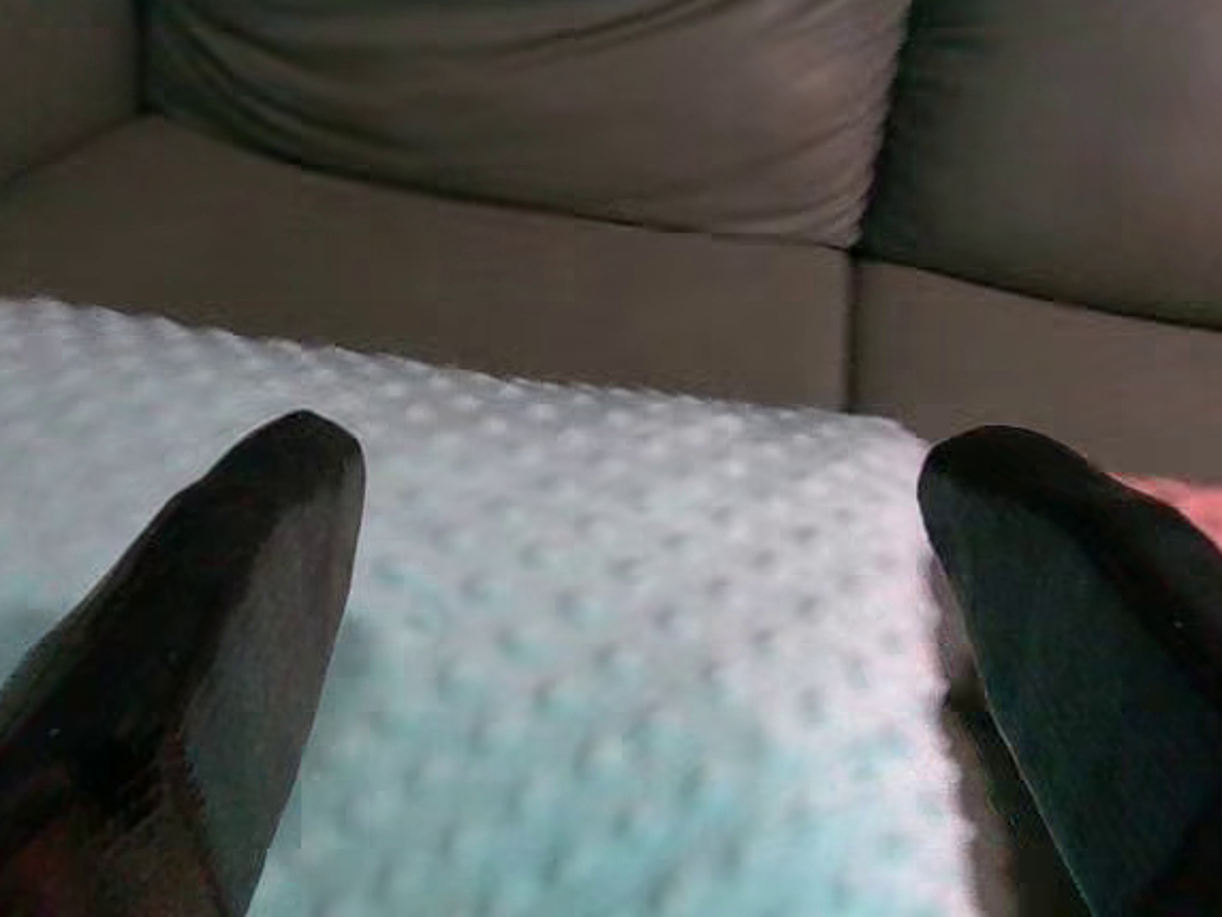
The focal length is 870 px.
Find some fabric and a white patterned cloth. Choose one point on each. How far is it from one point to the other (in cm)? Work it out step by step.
Fabric: at (667, 60), depth ≈ 50.8 cm
White patterned cloth: at (633, 680), depth ≈ 23.0 cm
Offset in the image plane ≈ 27.3 cm
Depth offset = 50.8 - 23.0 = 27.8 cm
Total distance = √(offset in the image plane² + depth offset²) = √(27.3² + 27.8²) = 39.0 cm
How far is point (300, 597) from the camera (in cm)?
8.1
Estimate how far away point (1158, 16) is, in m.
0.474
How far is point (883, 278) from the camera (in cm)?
56.3
